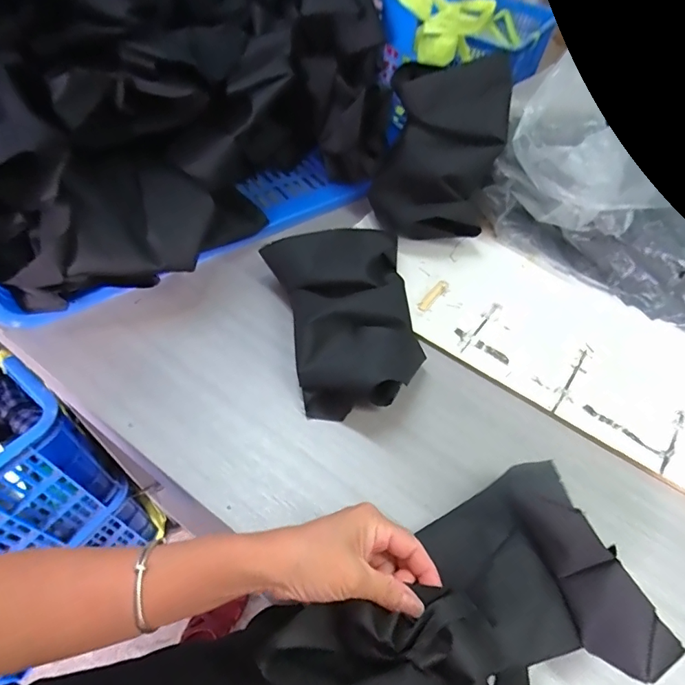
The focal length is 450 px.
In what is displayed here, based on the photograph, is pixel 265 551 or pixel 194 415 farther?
pixel 194 415

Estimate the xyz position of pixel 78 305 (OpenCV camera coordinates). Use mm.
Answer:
(-294, -41, 509)

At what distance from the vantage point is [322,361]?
0.460m

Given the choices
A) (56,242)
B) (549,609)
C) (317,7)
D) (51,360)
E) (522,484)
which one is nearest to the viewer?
(549,609)

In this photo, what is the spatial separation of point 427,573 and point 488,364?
24.7cm

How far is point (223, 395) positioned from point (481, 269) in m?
0.366

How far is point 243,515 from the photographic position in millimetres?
408

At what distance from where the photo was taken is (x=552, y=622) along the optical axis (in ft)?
1.041

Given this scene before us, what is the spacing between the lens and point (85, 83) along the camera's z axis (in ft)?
1.430

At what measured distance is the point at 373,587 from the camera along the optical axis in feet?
1.074

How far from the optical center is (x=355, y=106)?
55.4cm

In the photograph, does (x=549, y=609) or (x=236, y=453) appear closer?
(x=549, y=609)

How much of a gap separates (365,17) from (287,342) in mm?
416

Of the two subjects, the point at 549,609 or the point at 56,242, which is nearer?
the point at 549,609

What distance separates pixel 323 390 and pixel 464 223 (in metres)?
0.290

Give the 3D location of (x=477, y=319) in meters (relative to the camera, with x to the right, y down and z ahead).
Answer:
(0.164, -0.028, 0.550)

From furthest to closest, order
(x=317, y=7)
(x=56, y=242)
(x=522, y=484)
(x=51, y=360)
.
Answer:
(x=317, y=7) → (x=51, y=360) → (x=56, y=242) → (x=522, y=484)

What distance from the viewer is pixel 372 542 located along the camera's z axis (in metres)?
0.337

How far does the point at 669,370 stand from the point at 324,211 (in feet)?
1.538

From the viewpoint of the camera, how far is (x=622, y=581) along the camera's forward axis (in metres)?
0.305

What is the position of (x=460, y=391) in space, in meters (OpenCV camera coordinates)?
(0.126, 0.052, 0.482)

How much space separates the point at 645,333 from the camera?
54.8 centimetres

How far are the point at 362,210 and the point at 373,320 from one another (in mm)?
226
